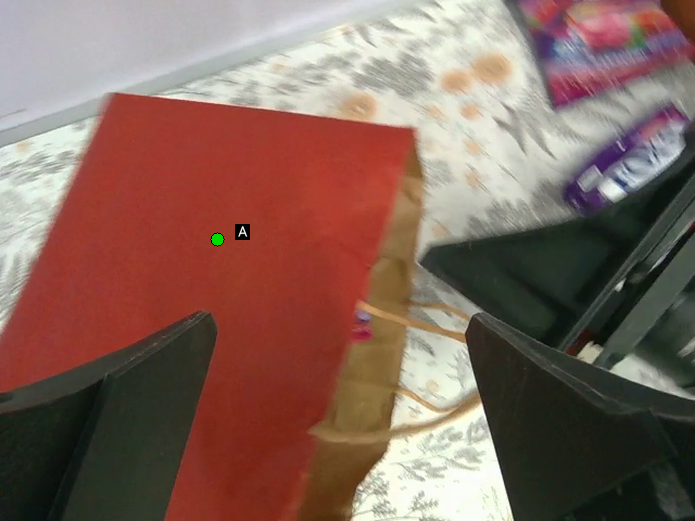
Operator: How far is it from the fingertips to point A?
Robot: 13.0 cm.
